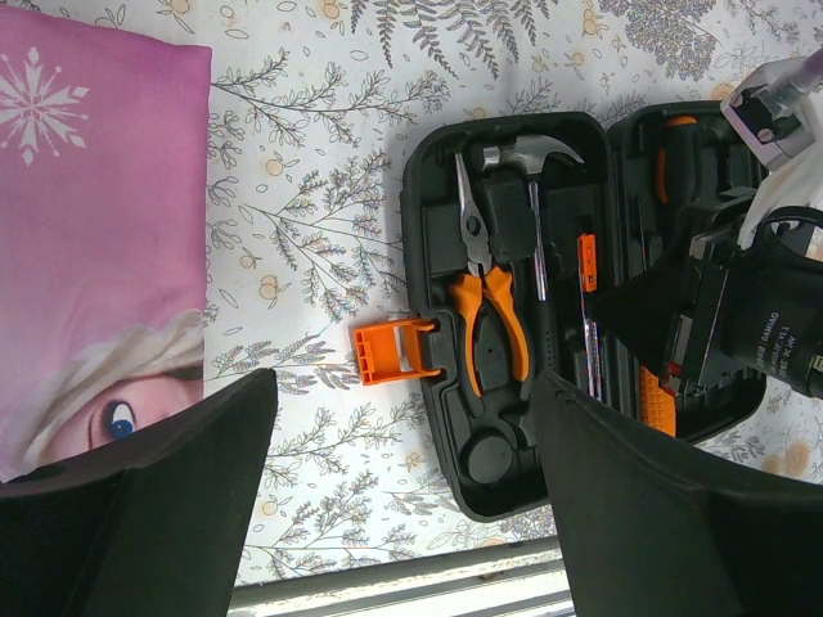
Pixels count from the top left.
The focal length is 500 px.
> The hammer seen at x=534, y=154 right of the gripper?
yes
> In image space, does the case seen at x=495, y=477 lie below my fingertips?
yes
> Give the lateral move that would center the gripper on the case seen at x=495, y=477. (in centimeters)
right by 5.9 centimeters
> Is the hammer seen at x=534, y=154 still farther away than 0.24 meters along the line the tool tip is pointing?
no
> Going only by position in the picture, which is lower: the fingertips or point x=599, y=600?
point x=599, y=600
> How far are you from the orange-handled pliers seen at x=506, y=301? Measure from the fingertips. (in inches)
7.1 inches
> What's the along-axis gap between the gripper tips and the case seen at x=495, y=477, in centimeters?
5.2 centimeters
